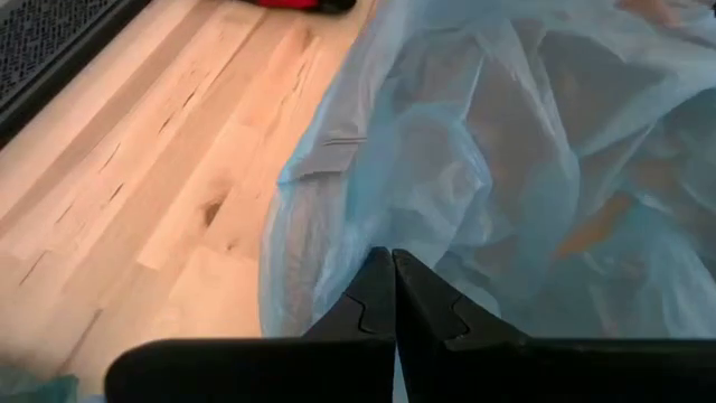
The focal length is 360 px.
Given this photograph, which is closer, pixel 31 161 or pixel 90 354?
pixel 90 354

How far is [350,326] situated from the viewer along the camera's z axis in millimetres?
62

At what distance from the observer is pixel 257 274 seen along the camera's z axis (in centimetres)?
34.1

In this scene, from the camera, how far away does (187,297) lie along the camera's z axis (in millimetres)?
324

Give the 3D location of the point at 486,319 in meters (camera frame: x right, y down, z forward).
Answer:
(0.022, 0.020, 0.064)

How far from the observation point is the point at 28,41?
0.47m

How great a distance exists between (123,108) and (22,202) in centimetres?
13.4

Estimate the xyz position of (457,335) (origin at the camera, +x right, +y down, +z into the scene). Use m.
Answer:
(0.016, 0.021, 0.059)

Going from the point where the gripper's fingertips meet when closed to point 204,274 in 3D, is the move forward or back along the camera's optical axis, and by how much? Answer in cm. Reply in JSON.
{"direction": "forward", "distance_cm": 22.5}

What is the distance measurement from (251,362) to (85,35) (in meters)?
0.54

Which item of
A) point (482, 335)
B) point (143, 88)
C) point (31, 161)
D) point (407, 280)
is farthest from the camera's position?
point (143, 88)

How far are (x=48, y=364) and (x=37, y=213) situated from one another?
14.2 cm

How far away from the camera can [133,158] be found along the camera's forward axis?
378 millimetres

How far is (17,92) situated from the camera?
0.38m

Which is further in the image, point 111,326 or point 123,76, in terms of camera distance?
point 123,76

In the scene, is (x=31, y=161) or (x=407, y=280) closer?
(x=407, y=280)

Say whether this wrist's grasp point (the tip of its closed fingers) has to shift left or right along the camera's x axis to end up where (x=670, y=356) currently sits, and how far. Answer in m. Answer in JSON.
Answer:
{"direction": "right", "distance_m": 0.020}

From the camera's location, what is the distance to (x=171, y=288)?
32.6 cm

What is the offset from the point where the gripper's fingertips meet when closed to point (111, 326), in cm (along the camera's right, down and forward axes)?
(-22.4, 8.5, 19.8)

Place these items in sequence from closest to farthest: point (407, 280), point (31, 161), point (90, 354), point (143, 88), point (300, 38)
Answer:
point (407, 280), point (90, 354), point (31, 161), point (143, 88), point (300, 38)

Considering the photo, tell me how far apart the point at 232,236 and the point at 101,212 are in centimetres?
12.9

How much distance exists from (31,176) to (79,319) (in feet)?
0.53

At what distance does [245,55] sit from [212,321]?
0.32 meters

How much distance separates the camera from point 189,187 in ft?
1.22

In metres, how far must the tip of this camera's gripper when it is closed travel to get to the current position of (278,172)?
0.30

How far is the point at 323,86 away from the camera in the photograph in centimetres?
44.8

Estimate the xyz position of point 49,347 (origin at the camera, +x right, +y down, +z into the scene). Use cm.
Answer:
(-25.6, 11.7, 29.6)
